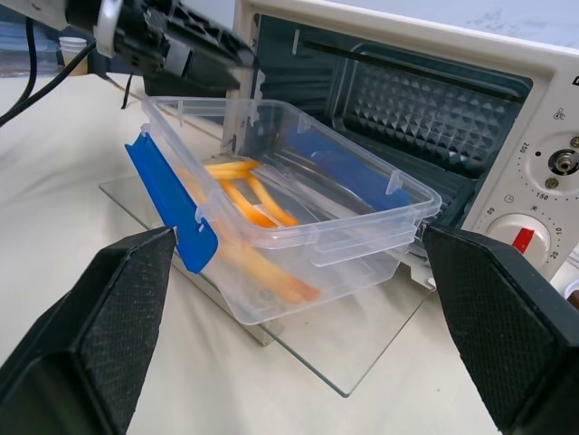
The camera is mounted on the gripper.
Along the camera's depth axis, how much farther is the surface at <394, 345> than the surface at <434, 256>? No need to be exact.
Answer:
about 0.15 m
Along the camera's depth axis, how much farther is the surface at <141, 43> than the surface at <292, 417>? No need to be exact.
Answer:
about 0.05 m
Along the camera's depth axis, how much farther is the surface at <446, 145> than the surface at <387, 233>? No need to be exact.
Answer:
about 0.23 m
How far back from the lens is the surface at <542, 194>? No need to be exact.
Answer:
about 0.23 m
